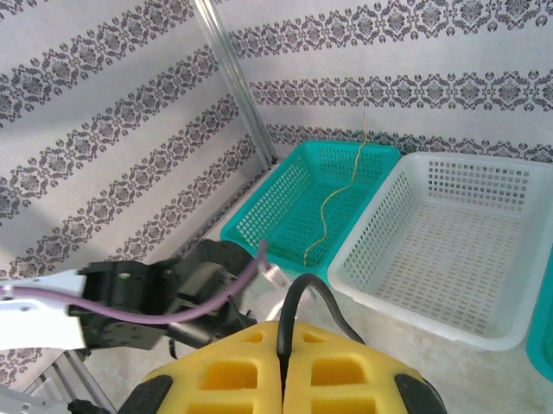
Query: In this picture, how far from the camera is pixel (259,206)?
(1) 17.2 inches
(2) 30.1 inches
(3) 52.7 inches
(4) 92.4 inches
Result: (2)
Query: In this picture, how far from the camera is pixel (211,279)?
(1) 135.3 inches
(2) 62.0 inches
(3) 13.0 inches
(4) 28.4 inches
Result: (3)
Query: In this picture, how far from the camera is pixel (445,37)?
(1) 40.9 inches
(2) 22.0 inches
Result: (2)
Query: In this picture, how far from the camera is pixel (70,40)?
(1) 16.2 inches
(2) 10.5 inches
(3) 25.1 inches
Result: (3)
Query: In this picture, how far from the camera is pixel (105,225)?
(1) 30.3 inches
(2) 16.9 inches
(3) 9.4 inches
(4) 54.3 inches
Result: (1)
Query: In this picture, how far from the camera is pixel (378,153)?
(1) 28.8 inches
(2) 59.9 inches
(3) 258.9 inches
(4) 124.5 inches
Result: (1)
